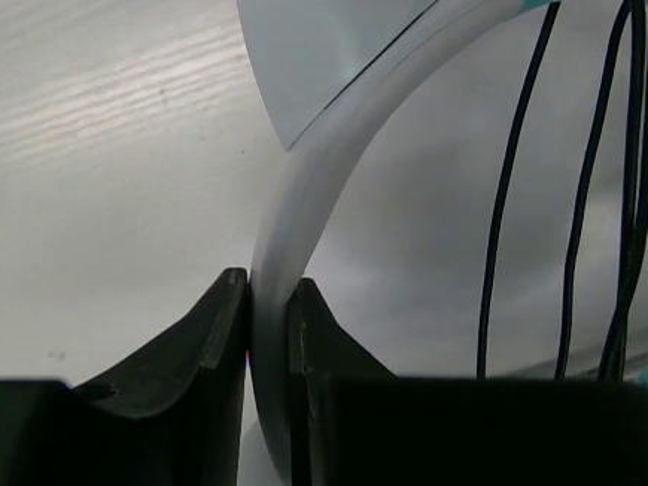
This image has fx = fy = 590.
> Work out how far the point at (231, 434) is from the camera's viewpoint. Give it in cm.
Around 11.1 cm
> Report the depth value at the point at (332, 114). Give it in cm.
Around 11.8 cm
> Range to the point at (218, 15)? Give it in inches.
Around 9.6 in
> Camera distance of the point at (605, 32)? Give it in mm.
Around 253 mm
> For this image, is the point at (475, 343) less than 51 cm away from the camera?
Yes
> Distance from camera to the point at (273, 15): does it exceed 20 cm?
No
